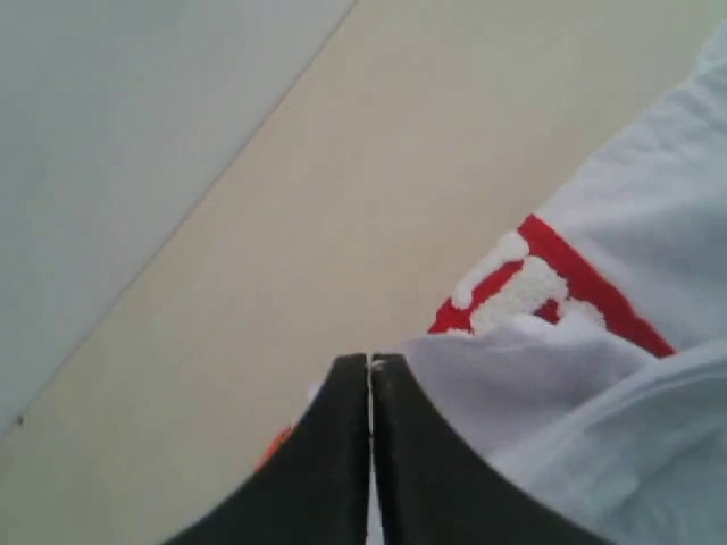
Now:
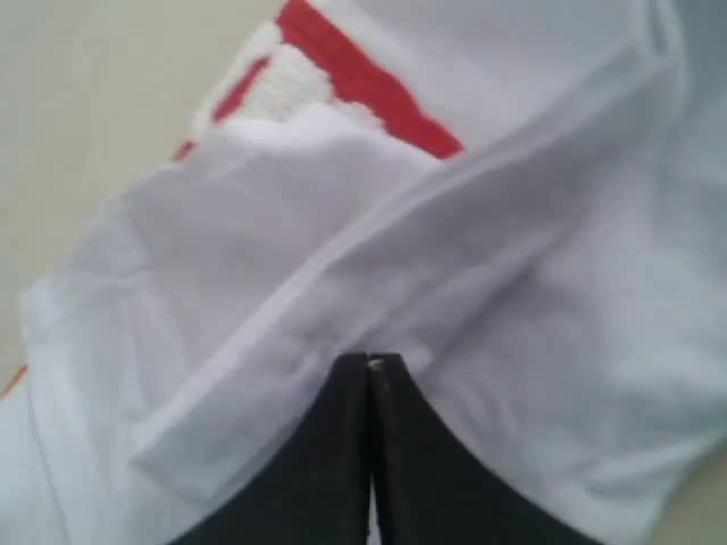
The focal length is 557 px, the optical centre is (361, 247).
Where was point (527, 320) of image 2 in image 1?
[714, 467]
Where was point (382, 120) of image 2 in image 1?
[605, 316]
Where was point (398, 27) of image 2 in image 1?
[617, 256]
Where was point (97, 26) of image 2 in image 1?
[357, 198]
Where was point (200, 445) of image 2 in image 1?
hidden
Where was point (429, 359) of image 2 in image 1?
[642, 485]
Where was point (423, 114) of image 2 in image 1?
[635, 314]
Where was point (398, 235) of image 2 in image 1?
[624, 400]
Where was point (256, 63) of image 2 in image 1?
[509, 263]
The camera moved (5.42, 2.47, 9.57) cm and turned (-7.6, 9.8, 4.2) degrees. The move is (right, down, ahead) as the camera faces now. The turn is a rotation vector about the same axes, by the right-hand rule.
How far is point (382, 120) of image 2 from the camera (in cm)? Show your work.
In image 1: (605, 316)
Lens distortion: small
Without the rotation = (605, 316) rotated by (7.6, -9.8, -4.2) degrees = (499, 226)
Shift in x = 499 - 382 = 117 px
Pixels from centre = 499 - 361 = 138 px
Depth = (focal length × move right - pixels from centre × move ahead) / shift = (557 × 5.42 - 138 × 9.57) / 117 = (3018.94 - 1320.66) / 117 = 1698.28 / 117 = 14.5 cm
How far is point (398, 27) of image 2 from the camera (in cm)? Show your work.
In image 1: (617, 256)
Lens distortion: small
Without the rotation = (617, 256) rotated by (7.6, -9.8, -4.2) degrees = (508, 169)
Shift in y = 169 - 27 = 142 px
Pixels from centre = 169 - 247 = -78 px
Depth = (focal length × move down - pixels from centre × move ahead) / shift = (557 × 2.47 - (-78) × 9.57) / 142 = (1375.79 - (-746.46)) / 142 = 2122.25 / 142 = 14.9 cm
